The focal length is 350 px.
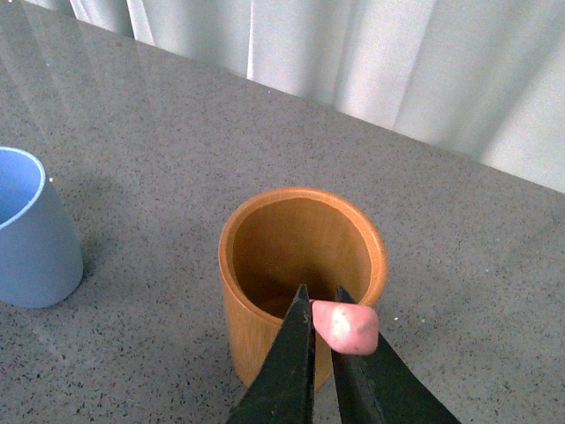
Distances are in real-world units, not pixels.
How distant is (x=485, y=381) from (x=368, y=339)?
9.70 inches

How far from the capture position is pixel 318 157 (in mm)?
402

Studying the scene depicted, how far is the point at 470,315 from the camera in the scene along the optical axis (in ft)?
0.95

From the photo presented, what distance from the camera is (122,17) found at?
543mm

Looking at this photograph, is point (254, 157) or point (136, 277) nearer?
point (136, 277)

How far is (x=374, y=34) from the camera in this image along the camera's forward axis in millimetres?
386

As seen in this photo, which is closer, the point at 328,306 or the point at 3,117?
the point at 328,306

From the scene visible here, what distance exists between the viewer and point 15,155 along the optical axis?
0.22m

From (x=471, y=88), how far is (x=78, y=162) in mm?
433

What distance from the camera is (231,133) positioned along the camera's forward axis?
416mm

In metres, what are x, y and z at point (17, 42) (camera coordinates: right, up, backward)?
(-0.387, 0.252, -0.507)

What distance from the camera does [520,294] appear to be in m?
0.31

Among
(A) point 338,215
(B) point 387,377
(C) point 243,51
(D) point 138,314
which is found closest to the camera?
(B) point 387,377

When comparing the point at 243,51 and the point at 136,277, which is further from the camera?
the point at 243,51

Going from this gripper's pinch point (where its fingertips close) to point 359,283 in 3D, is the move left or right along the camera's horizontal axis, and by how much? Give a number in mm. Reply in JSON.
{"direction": "right", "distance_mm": 31}

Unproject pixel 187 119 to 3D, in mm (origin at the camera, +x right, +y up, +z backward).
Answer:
(-116, 117, -426)

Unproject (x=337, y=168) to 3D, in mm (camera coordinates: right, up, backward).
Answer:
(61, 54, -394)

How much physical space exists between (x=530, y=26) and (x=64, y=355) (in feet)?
1.58

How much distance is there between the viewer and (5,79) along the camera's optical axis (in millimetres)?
447

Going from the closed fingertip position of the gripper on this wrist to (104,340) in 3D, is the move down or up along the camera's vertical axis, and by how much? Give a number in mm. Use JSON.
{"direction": "down", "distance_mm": 66}

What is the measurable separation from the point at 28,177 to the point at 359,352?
0.822 ft

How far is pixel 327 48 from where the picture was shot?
0.45 metres

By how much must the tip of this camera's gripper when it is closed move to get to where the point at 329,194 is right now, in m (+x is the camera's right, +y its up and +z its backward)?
(0.017, 0.034, -0.086)

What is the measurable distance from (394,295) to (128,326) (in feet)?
0.69

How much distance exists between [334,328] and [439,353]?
23.5cm

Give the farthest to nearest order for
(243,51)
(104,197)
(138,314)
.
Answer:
(243,51)
(104,197)
(138,314)

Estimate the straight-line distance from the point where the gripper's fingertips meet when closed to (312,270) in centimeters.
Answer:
13.1
